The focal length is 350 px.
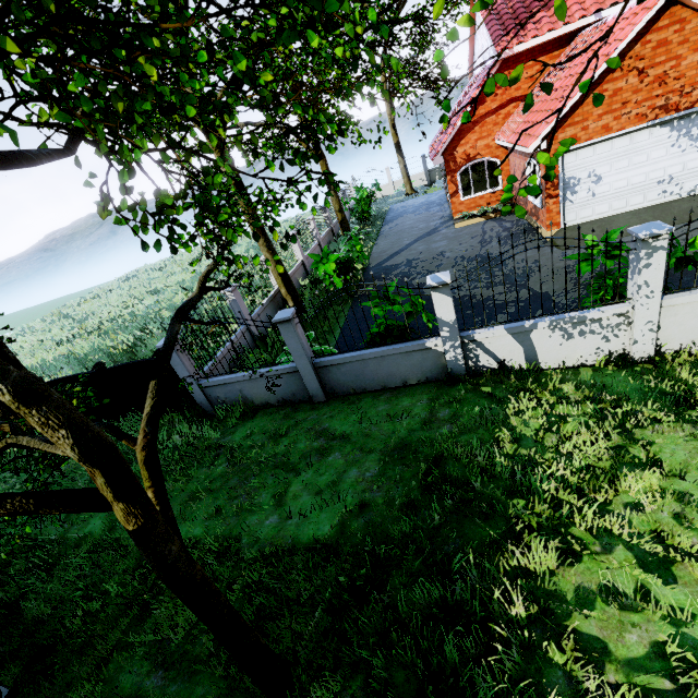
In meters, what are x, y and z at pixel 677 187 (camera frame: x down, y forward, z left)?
(-5.27, 11.35, -10.70)

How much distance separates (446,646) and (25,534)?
8640 millimetres

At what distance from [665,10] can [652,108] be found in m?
2.24

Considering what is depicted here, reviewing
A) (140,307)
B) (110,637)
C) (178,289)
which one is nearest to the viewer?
(110,637)

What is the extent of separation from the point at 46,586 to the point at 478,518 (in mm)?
7423

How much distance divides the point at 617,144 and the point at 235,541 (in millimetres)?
15126

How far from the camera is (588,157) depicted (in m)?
11.3

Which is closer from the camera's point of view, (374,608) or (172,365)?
(374,608)

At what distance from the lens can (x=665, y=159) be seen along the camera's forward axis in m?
11.0

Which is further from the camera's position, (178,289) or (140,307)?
(178,289)

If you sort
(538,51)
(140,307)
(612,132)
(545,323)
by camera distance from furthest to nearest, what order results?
(140,307) > (538,51) > (612,132) > (545,323)

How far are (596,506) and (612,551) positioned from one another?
1.55ft

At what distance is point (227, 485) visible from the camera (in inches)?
261

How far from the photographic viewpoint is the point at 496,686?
3.24m

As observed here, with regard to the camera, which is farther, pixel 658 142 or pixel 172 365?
pixel 658 142

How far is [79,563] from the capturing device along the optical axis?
6.28 metres

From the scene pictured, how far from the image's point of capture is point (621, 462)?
484cm

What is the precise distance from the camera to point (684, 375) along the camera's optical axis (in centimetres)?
579

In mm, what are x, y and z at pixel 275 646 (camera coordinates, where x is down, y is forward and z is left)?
(3586, 4211, 888)

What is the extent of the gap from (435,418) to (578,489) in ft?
8.34

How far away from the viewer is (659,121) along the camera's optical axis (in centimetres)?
1047

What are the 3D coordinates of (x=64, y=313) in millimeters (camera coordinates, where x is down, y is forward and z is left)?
(-3406, 33531, 27297)

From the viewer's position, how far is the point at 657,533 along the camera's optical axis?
4027mm
